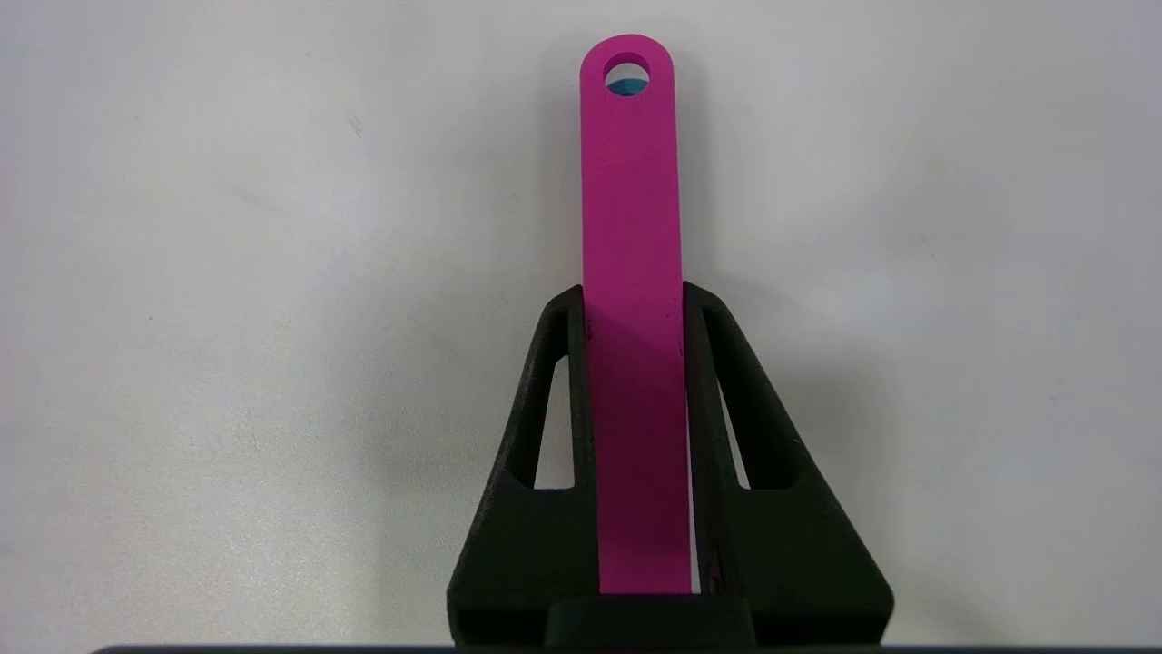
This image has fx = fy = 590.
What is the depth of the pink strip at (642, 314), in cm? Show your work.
True size ≈ 1.9 cm
Edge pixels: (584, 317), (683, 313)
Size in the image = √((683 - 584)² + (317 - 313)²) = 99 px
Depth = focal length × true size / size in the image = 590 × 1.9 / 99 = 11.3 cm
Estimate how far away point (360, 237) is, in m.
0.126
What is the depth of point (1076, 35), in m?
0.145
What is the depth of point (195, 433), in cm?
11.8
